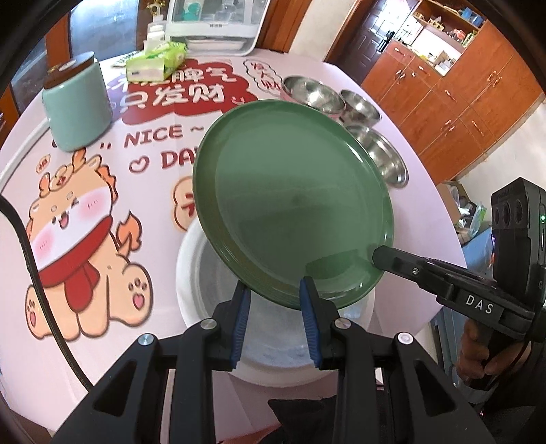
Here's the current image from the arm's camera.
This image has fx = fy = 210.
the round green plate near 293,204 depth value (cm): 15.3
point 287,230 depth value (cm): 14.5
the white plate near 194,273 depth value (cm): 18.4
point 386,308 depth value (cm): 24.9
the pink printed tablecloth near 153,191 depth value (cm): 22.1
